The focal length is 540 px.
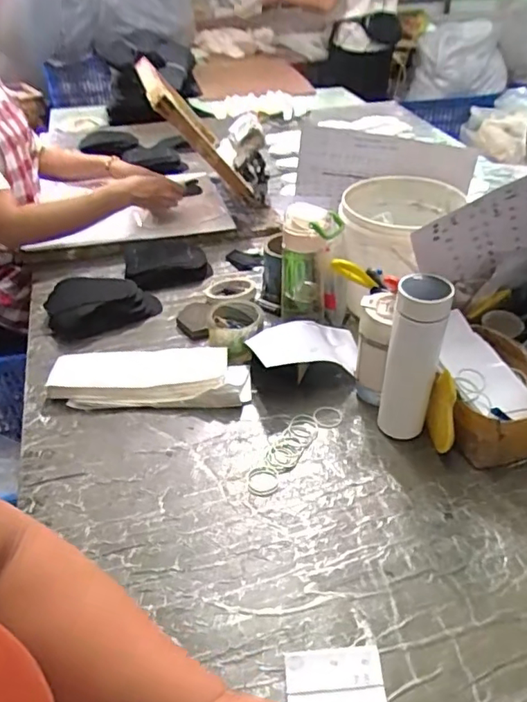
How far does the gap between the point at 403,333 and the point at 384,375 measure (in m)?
0.073

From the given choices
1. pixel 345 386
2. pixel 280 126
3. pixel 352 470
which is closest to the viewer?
pixel 352 470

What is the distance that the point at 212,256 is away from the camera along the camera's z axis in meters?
1.141

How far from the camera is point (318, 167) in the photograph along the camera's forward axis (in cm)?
102.8

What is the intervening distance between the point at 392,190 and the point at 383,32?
1815 mm

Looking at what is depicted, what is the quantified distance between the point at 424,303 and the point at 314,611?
1.167 ft

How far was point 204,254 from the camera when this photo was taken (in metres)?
1.114

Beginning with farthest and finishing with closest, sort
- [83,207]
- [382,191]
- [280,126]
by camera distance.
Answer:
[280,126] → [83,207] → [382,191]

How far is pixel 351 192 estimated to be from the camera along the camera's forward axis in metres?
0.989

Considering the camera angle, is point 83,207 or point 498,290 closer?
point 498,290

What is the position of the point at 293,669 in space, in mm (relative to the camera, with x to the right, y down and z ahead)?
(28, 299, 484)

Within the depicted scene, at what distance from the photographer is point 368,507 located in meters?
0.648

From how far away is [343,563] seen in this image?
0.588 meters

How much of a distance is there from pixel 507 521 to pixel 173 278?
74.2 cm

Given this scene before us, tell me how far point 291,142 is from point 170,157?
14.86 inches

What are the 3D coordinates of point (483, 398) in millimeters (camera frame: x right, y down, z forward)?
(289, 63, 685)

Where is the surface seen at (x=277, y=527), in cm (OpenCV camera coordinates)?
(1.7, 21.2, 63.2)

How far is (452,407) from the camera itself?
66.1 cm

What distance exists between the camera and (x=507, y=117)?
2.485 meters

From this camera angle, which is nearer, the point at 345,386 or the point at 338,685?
the point at 338,685

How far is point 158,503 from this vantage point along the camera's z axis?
662 millimetres

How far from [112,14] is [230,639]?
97.58 inches
